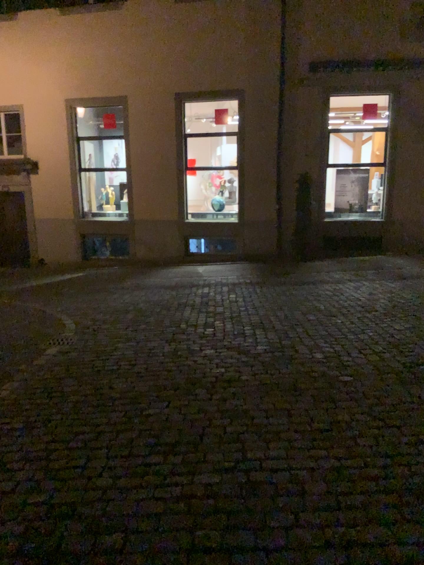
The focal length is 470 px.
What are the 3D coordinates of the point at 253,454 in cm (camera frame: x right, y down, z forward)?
(27, 111, 294)

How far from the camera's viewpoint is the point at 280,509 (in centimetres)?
239

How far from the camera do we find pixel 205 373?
14.7 ft

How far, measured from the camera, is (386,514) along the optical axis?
2.31 meters

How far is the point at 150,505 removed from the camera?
2488 millimetres

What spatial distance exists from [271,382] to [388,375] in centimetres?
101

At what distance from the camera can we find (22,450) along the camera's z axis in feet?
10.4

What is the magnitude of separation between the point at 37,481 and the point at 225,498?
1.13m

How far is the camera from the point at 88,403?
153 inches

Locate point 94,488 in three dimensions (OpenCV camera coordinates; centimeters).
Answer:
(-66, 120, 267)

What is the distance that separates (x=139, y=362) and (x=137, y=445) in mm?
1787

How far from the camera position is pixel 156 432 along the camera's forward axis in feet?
10.9

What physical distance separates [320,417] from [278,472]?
2.62 feet

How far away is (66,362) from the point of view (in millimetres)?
4984

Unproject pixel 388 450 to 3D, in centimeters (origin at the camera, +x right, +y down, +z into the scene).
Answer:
(109, 107, 290)

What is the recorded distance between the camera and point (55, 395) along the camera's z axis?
412 centimetres
